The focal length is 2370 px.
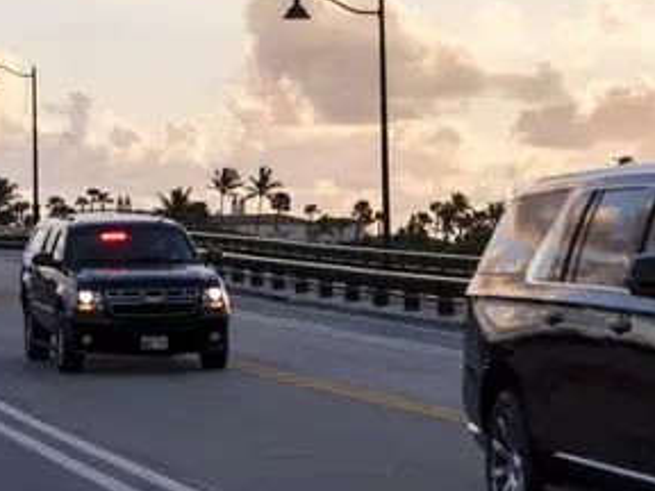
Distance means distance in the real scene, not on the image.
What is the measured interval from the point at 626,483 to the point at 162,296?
16.8m

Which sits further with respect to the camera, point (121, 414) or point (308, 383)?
point (308, 383)

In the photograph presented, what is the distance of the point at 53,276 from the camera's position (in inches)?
1129

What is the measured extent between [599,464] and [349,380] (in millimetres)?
14562

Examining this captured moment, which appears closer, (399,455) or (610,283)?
(610,283)

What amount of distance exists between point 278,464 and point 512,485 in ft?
14.8

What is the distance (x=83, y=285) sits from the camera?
27.4 metres

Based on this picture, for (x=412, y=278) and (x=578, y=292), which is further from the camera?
(x=412, y=278)

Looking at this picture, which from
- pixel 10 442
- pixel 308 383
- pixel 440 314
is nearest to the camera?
pixel 10 442

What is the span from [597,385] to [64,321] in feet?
54.7

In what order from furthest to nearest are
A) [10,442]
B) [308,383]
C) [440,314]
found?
1. [440,314]
2. [308,383]
3. [10,442]

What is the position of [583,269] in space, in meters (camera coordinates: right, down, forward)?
(1.26, 0.12, 11.74)

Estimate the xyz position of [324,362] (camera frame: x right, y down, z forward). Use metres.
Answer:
(-0.04, 1.44, 29.18)

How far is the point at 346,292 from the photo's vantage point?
4820 centimetres

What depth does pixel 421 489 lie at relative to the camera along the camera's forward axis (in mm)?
15047

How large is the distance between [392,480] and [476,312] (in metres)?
2.81

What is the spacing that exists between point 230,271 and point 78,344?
30623 mm

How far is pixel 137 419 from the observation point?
68.0 ft

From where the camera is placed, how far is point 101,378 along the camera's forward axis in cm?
2630

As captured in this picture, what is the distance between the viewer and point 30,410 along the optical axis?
71.6ft

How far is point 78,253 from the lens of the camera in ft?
93.3

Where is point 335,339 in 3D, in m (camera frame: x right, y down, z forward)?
(0.12, 1.38, 34.59)

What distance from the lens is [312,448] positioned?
17909 mm
